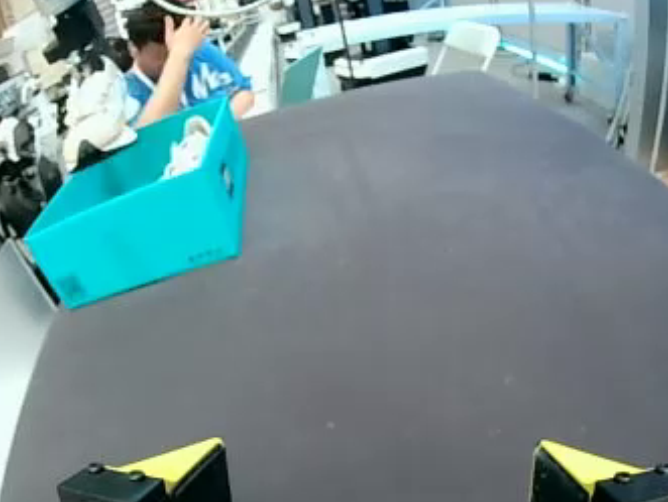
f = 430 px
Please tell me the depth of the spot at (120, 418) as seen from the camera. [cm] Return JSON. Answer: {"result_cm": 39.2}
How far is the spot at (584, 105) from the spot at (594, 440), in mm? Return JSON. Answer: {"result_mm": 3234}
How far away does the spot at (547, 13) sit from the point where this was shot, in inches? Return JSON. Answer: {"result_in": 76.2}
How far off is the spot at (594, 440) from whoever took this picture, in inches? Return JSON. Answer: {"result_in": 10.4}
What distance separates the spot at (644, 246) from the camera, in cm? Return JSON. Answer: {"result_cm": 41.6}
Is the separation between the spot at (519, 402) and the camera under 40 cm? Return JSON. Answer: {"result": true}
